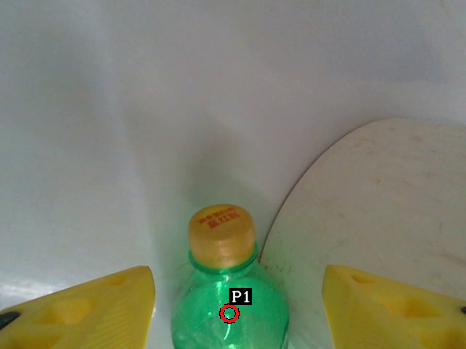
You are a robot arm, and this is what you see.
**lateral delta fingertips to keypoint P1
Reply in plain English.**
Relative to the jaws, the side-to-side position of keypoint P1 is 0.3 centimeters left.

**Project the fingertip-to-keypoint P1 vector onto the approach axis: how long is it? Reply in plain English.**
The remaining forward travel before the fingers are even with keypoint P1 is 1.8 centimeters.

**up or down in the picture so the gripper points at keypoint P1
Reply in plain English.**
To be aimed dead at keypoint P1, I should move in my camera view down.

